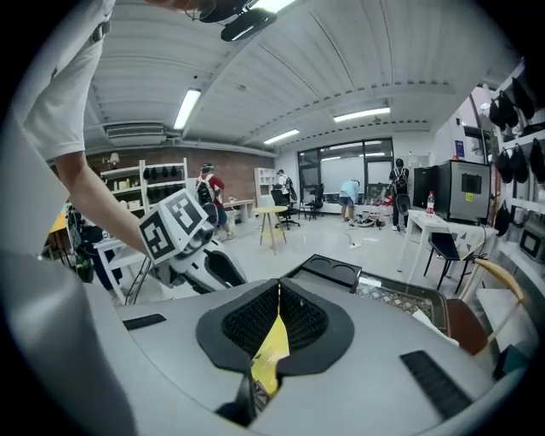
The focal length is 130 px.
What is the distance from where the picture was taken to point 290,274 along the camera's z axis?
423 millimetres

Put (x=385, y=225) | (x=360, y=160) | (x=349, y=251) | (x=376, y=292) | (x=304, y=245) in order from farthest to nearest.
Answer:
(x=360, y=160), (x=385, y=225), (x=304, y=245), (x=349, y=251), (x=376, y=292)

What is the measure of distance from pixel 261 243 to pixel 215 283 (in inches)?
93.42

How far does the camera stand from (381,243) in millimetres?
1921

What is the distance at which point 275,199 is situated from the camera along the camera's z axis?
3.495 metres

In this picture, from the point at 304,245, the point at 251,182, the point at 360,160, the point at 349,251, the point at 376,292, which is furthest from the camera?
the point at 251,182

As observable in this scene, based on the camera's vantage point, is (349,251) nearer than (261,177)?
Yes

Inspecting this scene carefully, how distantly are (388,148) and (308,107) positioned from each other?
109.94 inches

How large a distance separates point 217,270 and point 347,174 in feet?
15.751

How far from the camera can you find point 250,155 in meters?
4.537

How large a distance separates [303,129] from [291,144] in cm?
131.1

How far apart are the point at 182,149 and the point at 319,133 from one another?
431.1 centimetres

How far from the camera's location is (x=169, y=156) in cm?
262.2

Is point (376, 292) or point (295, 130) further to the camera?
point (295, 130)

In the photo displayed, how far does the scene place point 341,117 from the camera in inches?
85.26

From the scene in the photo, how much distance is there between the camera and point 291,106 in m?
2.333

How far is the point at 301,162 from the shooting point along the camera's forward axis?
5.095m

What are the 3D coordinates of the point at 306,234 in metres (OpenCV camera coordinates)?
(0.605, 0.386, 2.785)

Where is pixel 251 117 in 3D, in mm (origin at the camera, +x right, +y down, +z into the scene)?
(-665, -2457, 2651)

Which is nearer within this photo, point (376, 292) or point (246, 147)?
point (376, 292)

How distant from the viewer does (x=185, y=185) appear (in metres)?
2.671

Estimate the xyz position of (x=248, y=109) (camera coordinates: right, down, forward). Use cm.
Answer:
(-67.5, -238.3, 231.0)

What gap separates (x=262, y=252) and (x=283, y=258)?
427mm
